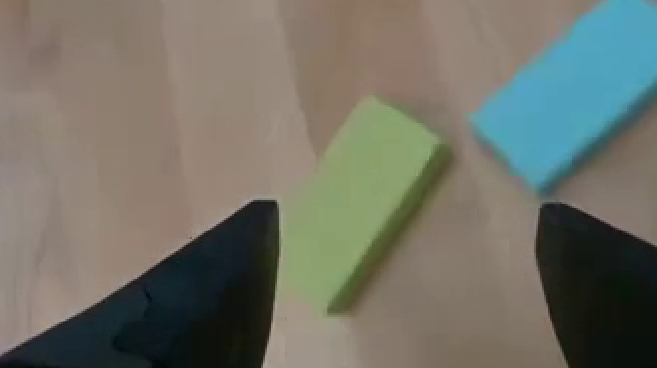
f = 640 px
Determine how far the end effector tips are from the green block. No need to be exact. 8cm
